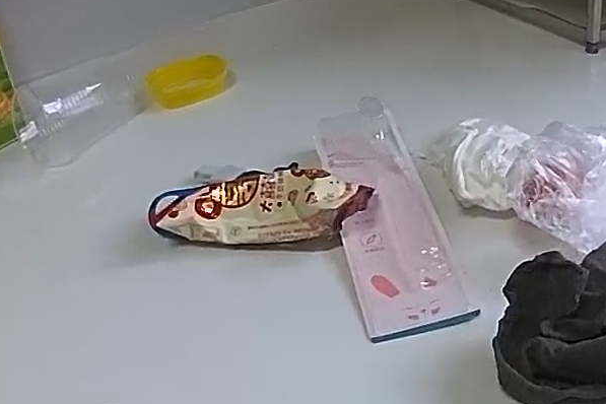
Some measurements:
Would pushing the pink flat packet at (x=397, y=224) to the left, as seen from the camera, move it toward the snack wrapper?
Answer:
yes
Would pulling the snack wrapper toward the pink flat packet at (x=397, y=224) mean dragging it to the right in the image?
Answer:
yes
